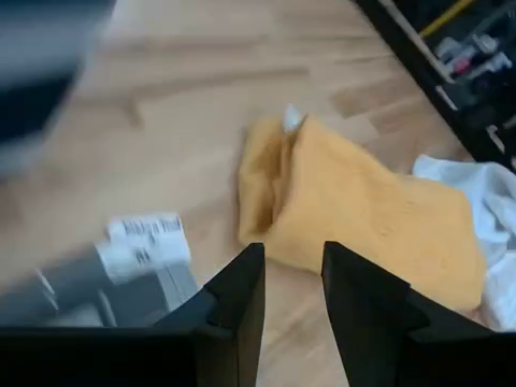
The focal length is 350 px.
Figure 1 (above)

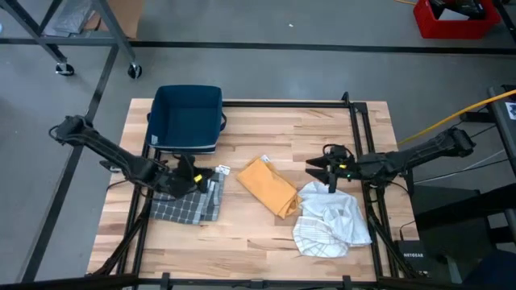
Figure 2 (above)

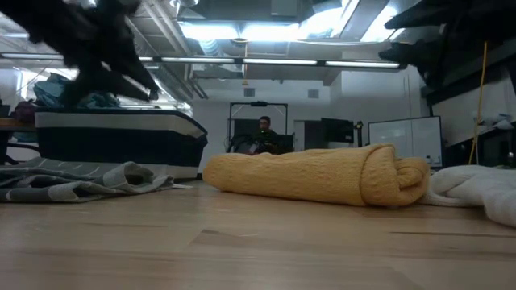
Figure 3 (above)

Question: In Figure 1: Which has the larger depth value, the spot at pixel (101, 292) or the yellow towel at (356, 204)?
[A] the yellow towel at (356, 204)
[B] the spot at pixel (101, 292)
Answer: [A]

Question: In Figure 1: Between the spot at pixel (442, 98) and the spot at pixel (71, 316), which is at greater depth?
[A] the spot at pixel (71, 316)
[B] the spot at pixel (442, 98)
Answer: [B]

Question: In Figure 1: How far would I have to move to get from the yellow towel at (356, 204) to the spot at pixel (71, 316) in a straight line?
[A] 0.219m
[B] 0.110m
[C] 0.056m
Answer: [A]

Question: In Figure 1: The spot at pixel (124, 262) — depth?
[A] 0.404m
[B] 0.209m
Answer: [B]

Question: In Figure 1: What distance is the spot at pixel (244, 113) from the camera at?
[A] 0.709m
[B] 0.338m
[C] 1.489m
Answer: [B]

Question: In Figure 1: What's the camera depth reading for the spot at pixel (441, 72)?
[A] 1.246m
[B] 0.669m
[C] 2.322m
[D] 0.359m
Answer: [B]

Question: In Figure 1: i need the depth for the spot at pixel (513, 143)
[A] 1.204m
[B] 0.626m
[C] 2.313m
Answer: [B]

